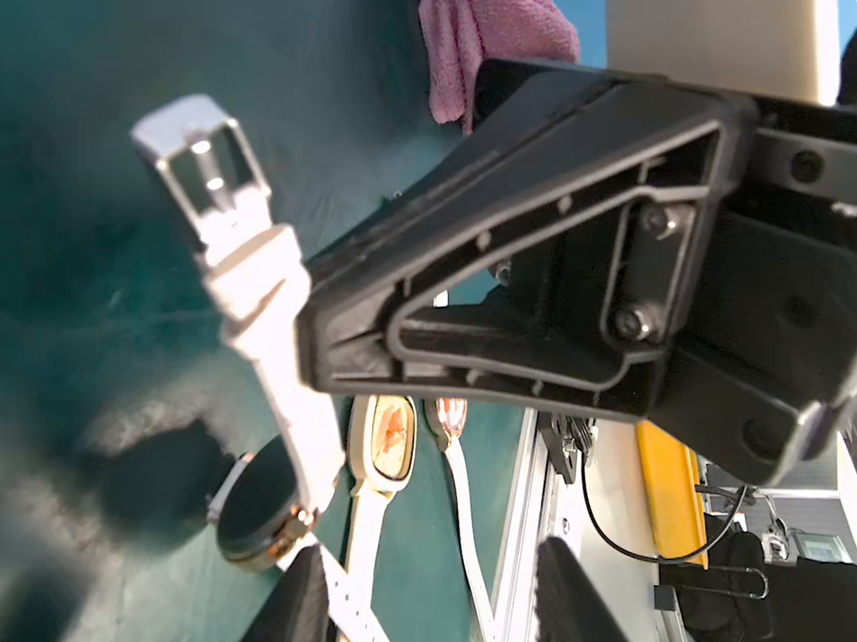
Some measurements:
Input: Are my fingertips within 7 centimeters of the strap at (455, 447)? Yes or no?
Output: No.
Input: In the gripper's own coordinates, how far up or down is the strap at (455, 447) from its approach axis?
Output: 8.4 centimeters down.
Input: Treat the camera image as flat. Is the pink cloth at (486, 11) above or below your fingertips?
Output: Above.
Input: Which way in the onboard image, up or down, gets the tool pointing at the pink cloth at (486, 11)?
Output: Up.
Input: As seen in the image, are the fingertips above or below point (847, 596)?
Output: Above.
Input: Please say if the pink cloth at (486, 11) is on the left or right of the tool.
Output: Right.
